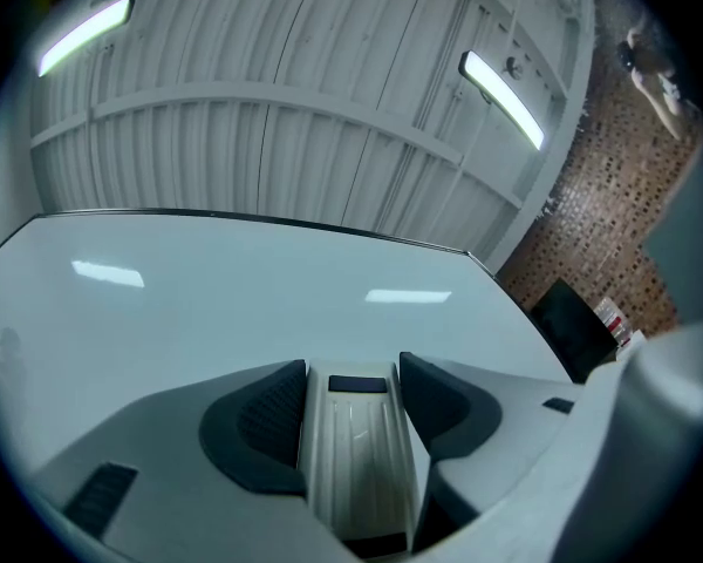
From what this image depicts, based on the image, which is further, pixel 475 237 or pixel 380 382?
pixel 475 237

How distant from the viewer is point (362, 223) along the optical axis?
1541mm

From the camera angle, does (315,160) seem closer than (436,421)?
No

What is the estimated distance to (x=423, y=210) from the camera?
61.99 inches

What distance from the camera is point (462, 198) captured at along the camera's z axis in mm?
1559

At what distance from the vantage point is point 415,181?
4.468ft

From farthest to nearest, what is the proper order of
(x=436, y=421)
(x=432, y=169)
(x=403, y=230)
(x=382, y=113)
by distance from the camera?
(x=403, y=230)
(x=432, y=169)
(x=382, y=113)
(x=436, y=421)

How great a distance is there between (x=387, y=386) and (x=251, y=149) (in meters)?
1.467

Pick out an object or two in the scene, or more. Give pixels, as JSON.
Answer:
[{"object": "whiteboard", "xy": [209, 310]}, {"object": "ribbed eraser", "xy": [357, 456]}]

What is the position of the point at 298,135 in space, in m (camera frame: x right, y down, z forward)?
(-0.365, -0.991, 0.960)

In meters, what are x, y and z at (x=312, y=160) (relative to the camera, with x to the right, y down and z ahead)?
(-0.284, -0.872, 1.097)

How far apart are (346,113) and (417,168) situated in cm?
74.6

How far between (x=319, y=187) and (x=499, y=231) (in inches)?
92.41

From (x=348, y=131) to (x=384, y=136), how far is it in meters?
0.279

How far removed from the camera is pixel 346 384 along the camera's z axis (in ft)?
0.276

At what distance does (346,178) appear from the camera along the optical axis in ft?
4.082

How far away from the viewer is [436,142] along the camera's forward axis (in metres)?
1.057

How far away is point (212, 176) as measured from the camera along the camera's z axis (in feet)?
3.192
